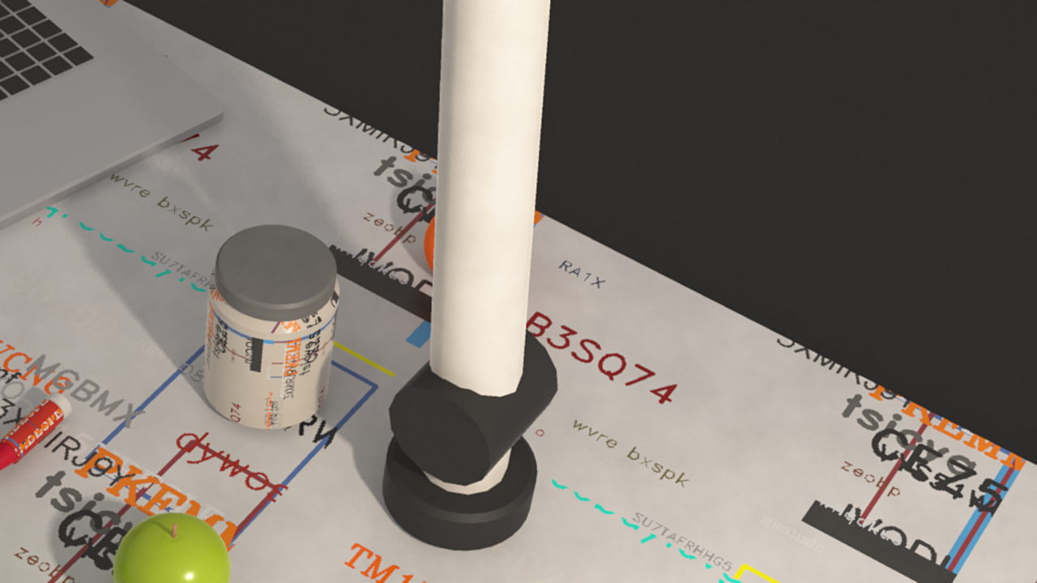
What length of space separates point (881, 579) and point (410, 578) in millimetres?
302

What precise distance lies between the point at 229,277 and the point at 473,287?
18.7 centimetres

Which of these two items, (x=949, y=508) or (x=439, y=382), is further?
(x=949, y=508)

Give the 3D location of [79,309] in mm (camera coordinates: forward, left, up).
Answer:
(1568, 292, -12)

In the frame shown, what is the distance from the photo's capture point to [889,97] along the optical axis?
2.83 meters

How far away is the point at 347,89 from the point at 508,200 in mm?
1430

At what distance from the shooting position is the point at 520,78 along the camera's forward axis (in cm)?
124.4

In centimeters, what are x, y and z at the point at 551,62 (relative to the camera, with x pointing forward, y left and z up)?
(279.1, -3.9, 27.1)

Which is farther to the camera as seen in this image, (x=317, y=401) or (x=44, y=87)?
(x=44, y=87)

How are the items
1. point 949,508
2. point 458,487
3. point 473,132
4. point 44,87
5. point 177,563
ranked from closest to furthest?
1. point 473,132
2. point 177,563
3. point 458,487
4. point 949,508
5. point 44,87

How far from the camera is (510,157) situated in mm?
1279

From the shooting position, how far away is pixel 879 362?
8.228 ft

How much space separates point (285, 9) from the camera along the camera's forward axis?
2.79 meters

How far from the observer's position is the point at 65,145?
5.452 ft

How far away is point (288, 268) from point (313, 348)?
0.05m

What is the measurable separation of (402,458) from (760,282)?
1.16 metres

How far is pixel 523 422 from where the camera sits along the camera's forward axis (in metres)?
1.42

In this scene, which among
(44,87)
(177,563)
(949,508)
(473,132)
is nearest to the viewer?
(473,132)

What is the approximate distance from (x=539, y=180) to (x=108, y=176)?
3.377ft

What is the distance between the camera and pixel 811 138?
275.7 cm

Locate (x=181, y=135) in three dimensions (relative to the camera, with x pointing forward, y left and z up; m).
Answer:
(1.692, 0.242, 0.112)

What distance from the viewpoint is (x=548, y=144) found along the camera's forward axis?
8.808 ft
